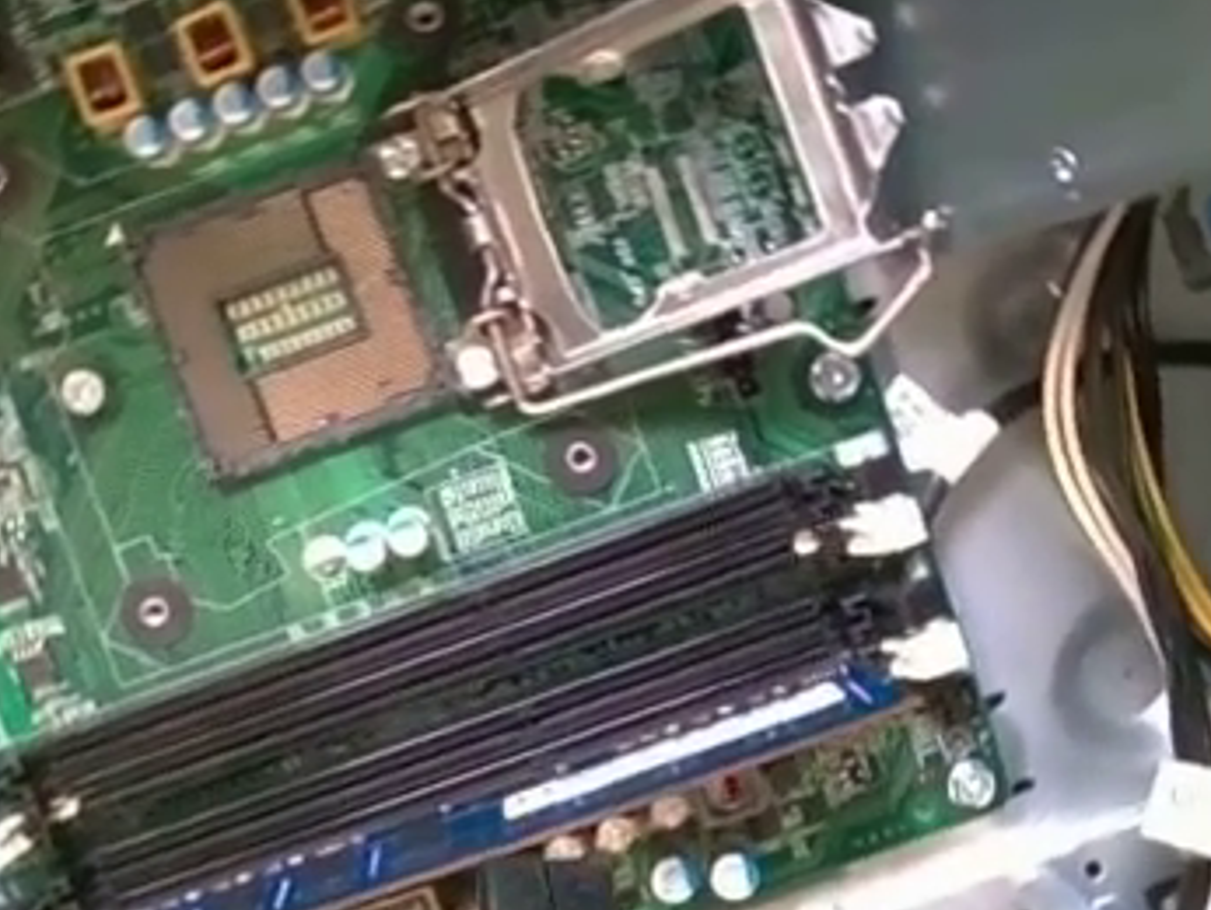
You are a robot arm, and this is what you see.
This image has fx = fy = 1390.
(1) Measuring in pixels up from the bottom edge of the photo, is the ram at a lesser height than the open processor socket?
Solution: Yes.
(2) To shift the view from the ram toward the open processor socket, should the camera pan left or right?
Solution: Left.
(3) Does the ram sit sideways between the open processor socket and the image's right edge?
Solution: Yes.
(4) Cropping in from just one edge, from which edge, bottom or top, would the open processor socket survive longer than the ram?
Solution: Bottom.
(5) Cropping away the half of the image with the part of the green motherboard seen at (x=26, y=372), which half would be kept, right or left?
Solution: Right.
